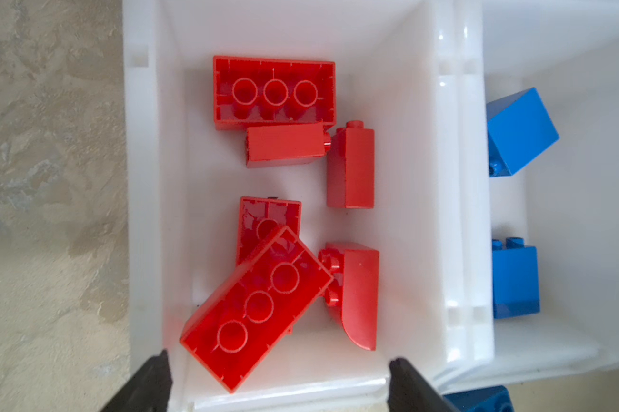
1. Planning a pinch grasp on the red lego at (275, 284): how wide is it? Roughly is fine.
Close to 0.03 m.
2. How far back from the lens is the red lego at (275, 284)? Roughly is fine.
Its depth is about 0.14 m.
